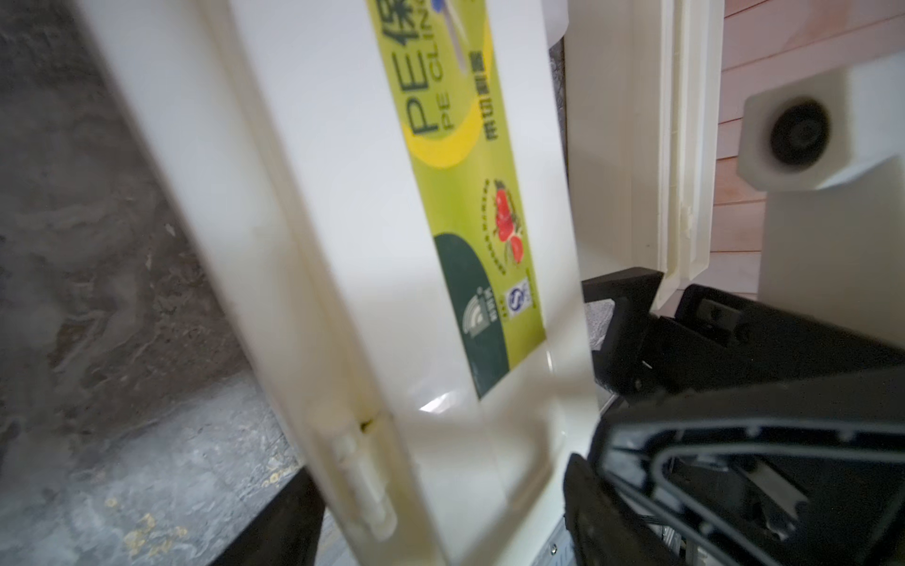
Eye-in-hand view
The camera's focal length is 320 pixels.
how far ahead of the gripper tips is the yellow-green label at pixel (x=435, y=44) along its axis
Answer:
1.0 cm
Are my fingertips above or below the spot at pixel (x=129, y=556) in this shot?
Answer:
above
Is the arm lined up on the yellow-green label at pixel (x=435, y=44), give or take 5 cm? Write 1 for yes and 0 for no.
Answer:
0
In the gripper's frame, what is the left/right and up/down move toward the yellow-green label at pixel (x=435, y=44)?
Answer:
0.2 cm to the left, 10.0 cm up
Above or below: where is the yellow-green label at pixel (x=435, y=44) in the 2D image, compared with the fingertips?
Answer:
above
